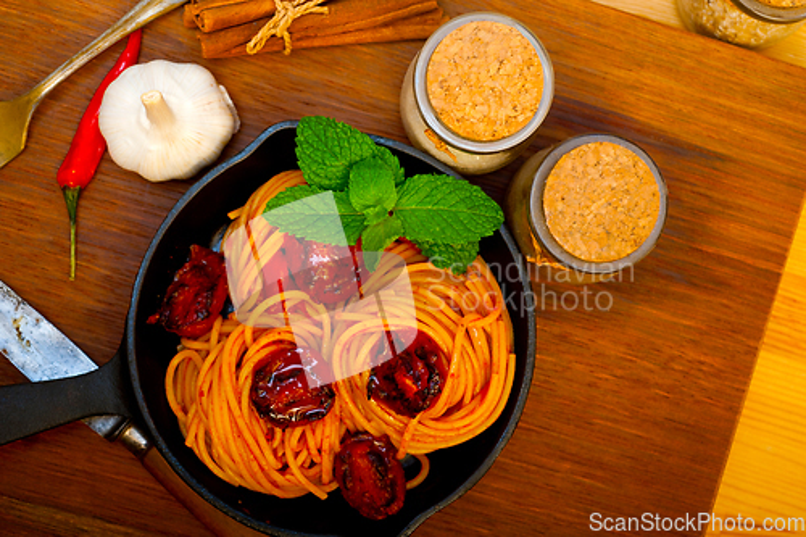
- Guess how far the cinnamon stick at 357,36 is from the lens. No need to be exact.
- 29 cm
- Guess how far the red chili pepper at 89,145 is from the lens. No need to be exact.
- 29 cm
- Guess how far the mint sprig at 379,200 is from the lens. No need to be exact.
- 25 cm
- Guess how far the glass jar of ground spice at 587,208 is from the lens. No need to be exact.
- 26 cm
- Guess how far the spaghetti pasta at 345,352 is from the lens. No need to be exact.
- 26 cm
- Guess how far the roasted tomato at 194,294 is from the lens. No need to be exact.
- 26 cm
